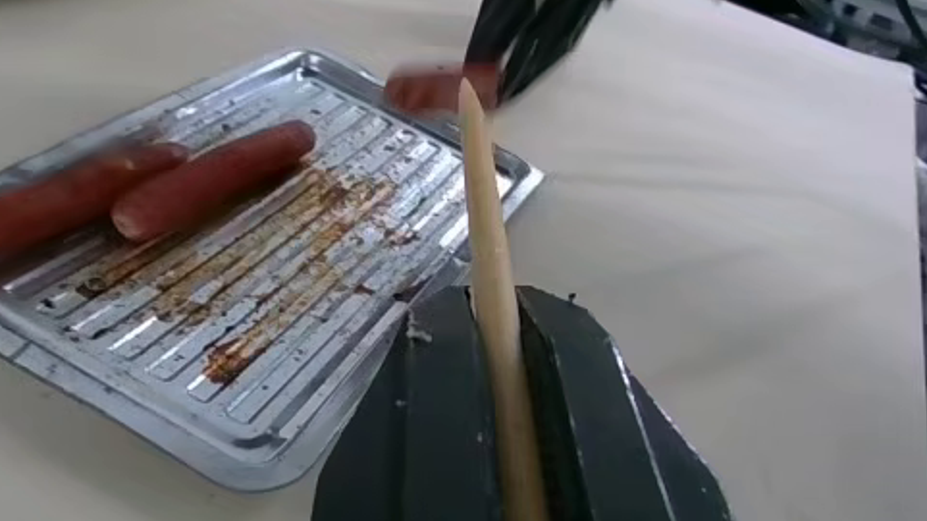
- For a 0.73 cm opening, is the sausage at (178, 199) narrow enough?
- no
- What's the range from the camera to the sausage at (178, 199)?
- 24.1 cm
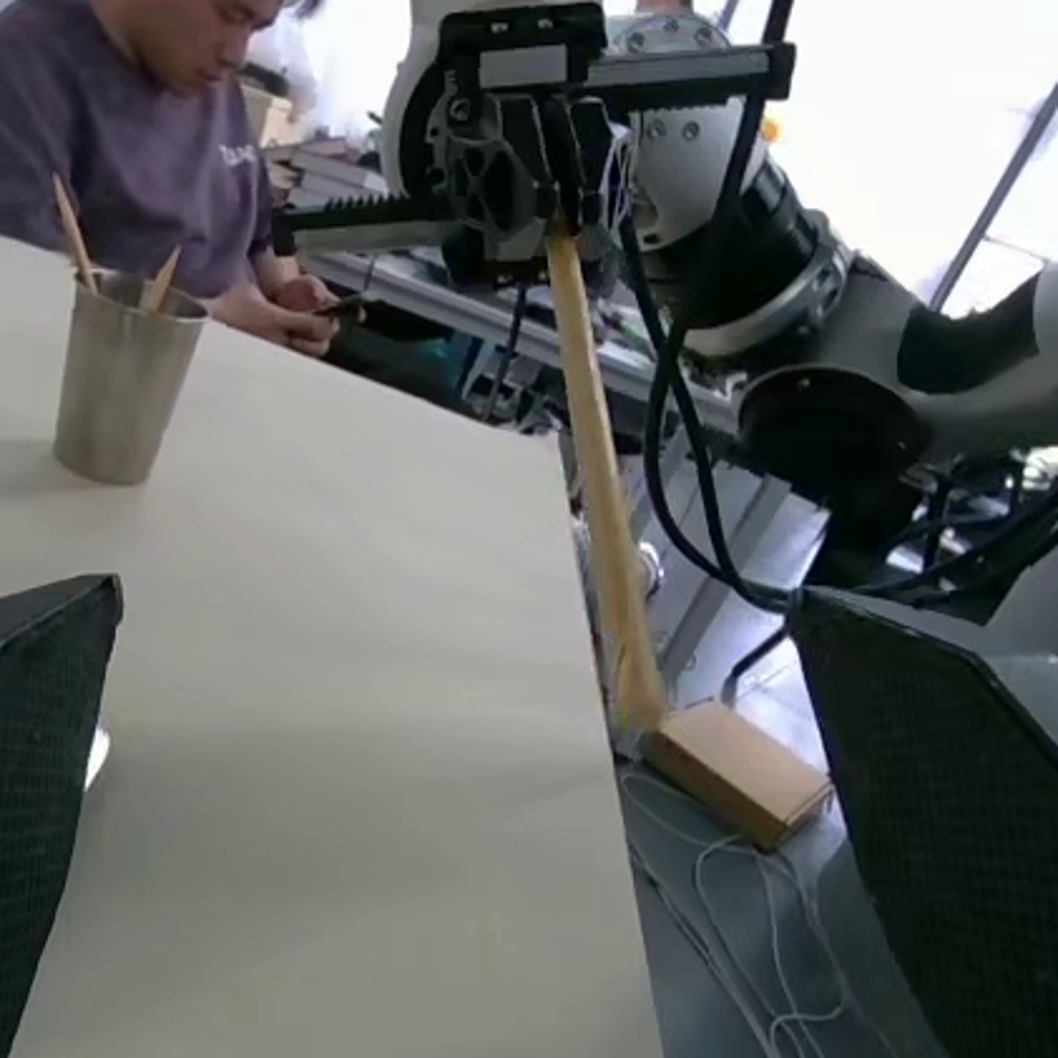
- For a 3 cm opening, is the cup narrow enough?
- no
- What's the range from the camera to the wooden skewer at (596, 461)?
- 18.2 cm
